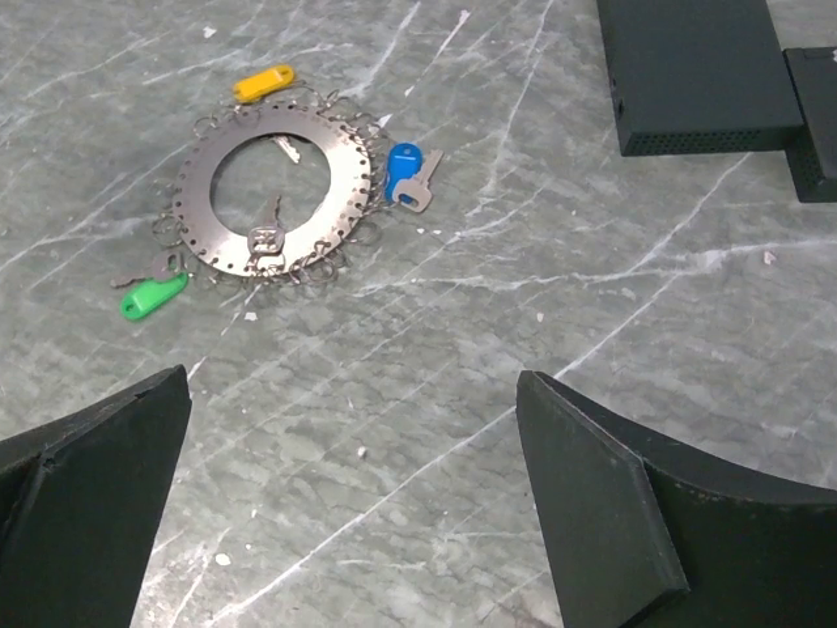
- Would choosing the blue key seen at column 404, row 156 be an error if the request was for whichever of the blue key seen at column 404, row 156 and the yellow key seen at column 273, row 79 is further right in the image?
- No.
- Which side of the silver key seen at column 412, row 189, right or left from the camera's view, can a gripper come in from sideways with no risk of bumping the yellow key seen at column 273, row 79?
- Right.
